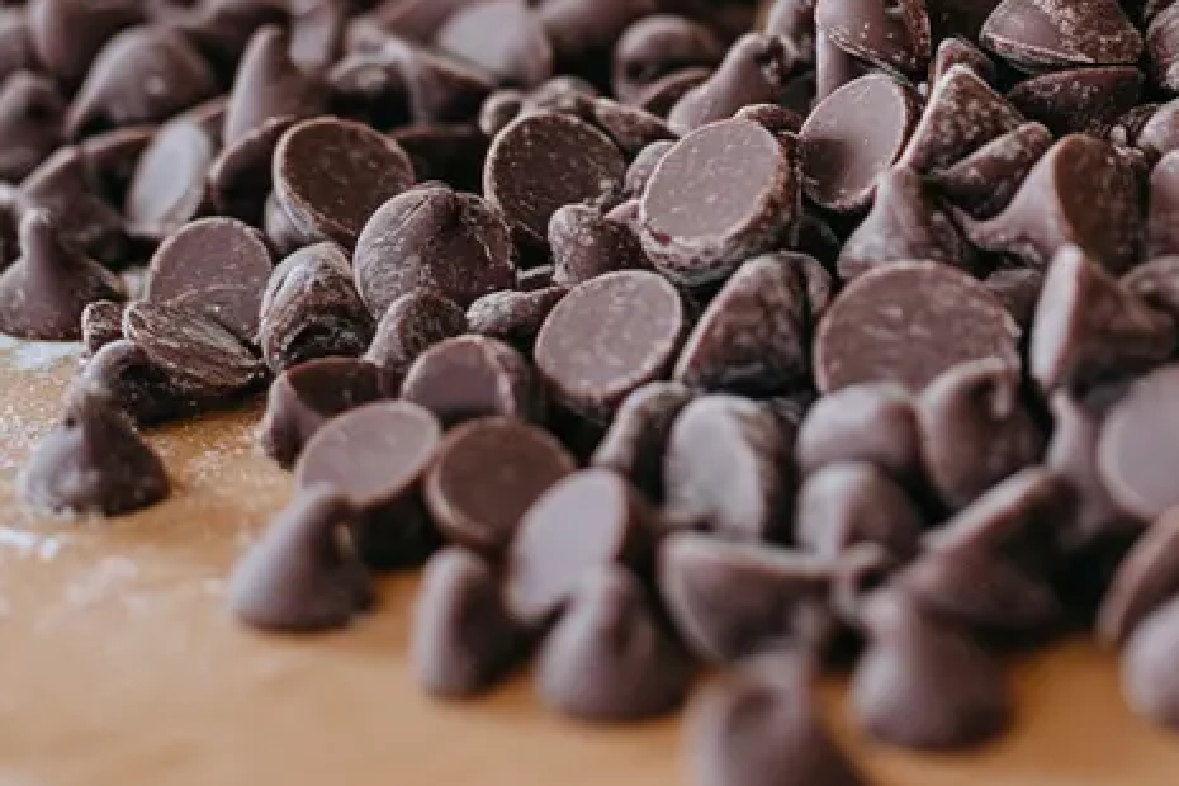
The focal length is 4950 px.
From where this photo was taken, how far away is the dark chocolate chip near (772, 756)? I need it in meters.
0.251 metres.
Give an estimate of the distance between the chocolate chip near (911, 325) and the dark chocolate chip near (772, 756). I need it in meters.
0.036 metres.
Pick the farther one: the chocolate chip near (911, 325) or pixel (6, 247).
Pixel (6, 247).
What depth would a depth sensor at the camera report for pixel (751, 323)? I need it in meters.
0.285 metres.
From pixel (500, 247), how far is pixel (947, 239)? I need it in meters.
0.032 metres.
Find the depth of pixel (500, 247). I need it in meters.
0.306 metres.
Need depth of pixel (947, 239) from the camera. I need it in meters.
0.289 metres.
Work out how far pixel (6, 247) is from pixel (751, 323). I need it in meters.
0.063 metres.
